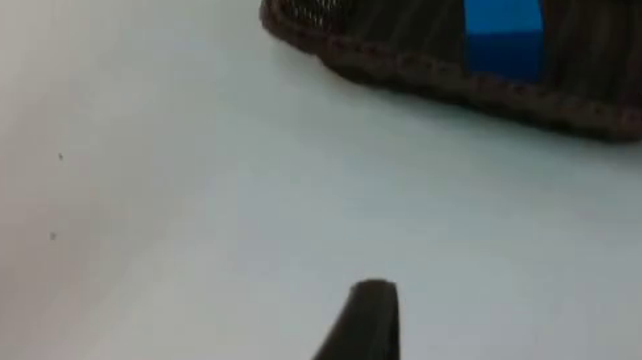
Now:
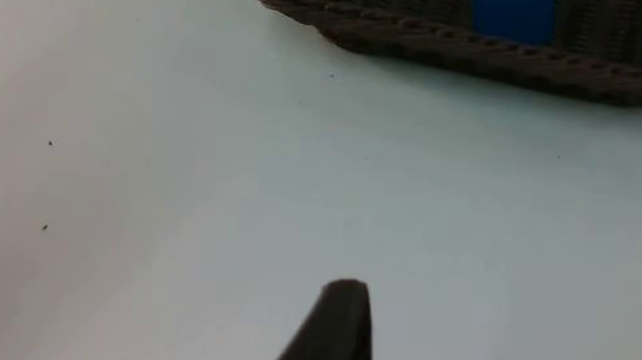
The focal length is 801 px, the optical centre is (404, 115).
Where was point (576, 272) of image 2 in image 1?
[557, 296]
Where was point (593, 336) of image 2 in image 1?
[571, 357]
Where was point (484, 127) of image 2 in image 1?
[474, 158]
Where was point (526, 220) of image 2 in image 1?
[511, 247]
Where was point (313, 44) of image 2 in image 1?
[315, 74]
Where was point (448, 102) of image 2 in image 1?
[441, 133]
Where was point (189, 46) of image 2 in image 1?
[197, 72]
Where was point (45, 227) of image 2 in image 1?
[54, 238]
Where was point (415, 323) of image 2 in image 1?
[404, 339]
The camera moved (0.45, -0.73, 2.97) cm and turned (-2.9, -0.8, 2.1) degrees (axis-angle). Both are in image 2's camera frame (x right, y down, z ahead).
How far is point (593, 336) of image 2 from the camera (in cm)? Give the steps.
Match in image 1: (571, 357)
Lens distortion: small
Without the rotation = (571, 357) rotated by (2.9, 0.8, -2.1) degrees = (588, 308)
Parallax in y = 308 - 336 = -28 px
Pixels from centre = 308 - 115 = 193 px
Depth = (focal length * move down - pixels from centre * move ahead) / parallax = (801 * (-0.73) - 193 * 2.97) / (-28) = (-584.73 - 573.21) / (-28) = -1157.94 / (-28) = 41.4 cm
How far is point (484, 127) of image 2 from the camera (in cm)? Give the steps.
Match in image 1: (474, 158)
Lens distortion: small
Without the rotation = (474, 158) rotated by (2.9, 0.8, -2.1) degrees = (486, 115)
Parallax in y = 115 - 127 = -12 px
Pixels from centre = 115 - 115 = 0 px
Depth = (focal length * move down - pixels from centre * move ahead) / parallax = (801 * (-0.73) - 0 * 2.97) / (-12) = (-584.73 - 0) / (-12) = -584.73 / (-12) = 48.7 cm
